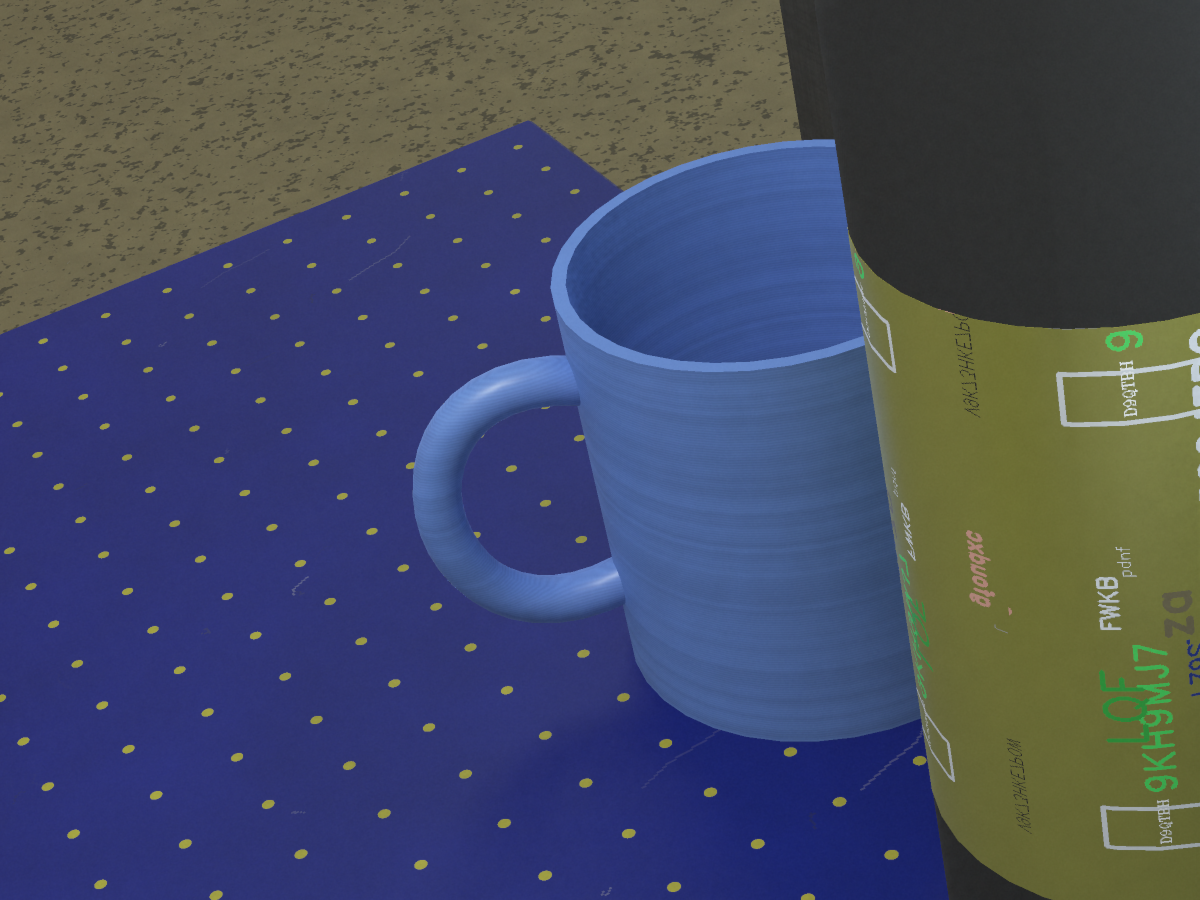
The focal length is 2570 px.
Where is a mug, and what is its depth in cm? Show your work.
Position in the image: (711, 451)
Edge pixels: (606, 203), (682, 712)
Apparent size = √((682 − 606)² + (712 − 203)²) = 515 px
Actual size ≈ 10.5 cm
Depth = focal length × actual size ÷ apparent size = 2570 × 10.5 ÷ 515 = 52.4 cm
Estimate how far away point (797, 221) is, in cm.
54.0
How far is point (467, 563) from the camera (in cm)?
51.6
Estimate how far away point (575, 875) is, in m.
0.494
